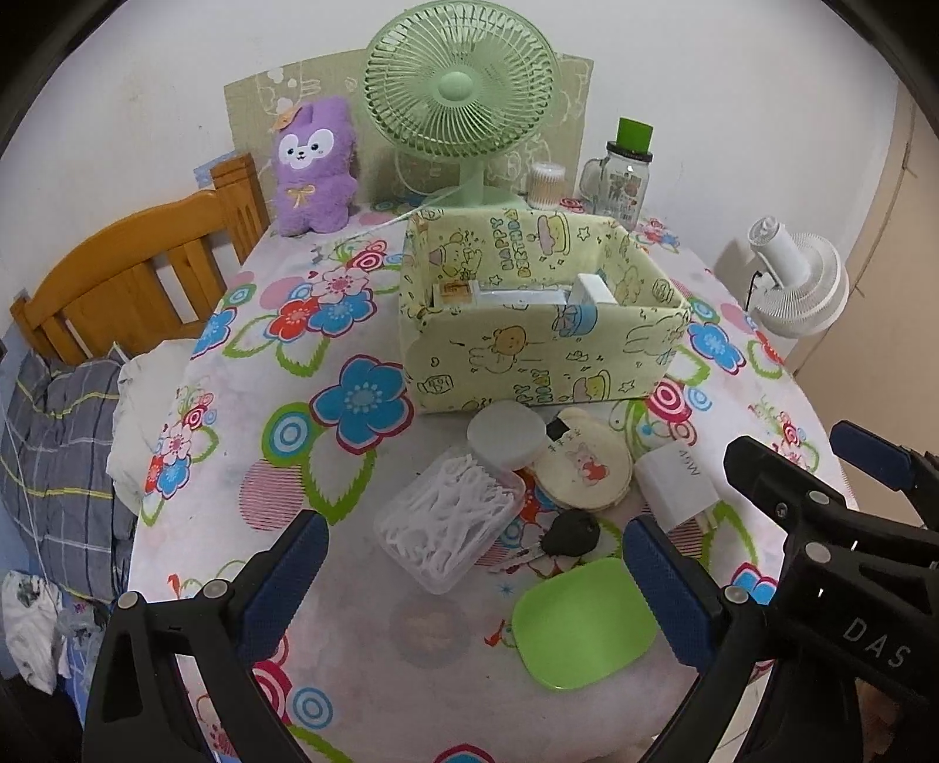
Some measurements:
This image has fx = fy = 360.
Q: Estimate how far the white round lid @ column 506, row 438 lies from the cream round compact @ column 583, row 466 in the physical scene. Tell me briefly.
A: 2.3 inches
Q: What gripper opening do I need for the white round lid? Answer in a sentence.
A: It measures about 2.0 inches.
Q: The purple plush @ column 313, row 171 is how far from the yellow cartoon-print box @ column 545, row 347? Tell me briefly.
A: About 17.3 inches, straight-line.
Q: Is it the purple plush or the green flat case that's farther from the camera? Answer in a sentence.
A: The purple plush lies farther out.
